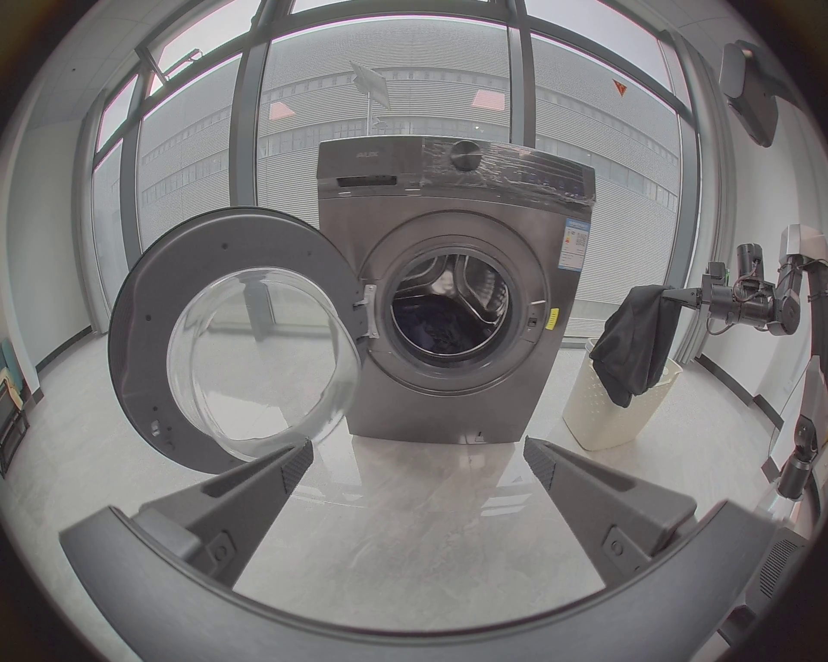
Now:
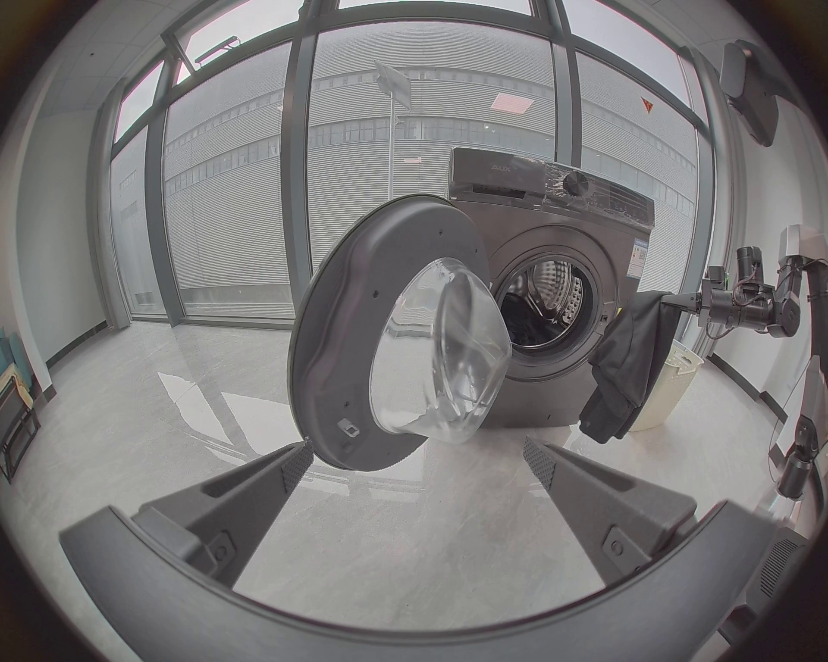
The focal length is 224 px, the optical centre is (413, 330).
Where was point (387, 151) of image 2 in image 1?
hidden
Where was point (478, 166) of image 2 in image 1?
[342, 156]
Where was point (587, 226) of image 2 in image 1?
[489, 208]
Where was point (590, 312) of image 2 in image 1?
[511, 314]
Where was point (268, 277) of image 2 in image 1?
hidden
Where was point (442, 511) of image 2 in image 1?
[339, 526]
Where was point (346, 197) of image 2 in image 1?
[292, 201]
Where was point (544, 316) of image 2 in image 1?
[483, 319]
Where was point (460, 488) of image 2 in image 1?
[364, 504]
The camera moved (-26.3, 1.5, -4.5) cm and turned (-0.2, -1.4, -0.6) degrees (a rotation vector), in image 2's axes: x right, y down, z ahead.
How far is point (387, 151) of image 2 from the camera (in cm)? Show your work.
Match in image 1: hidden, so can't triangulate
Depth by eye ≈ 98.7 cm
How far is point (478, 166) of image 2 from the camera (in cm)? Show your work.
Match in image 1: (342, 156)
Lens distortion: too large to triangulate
Depth by eye ≈ 40.6 cm
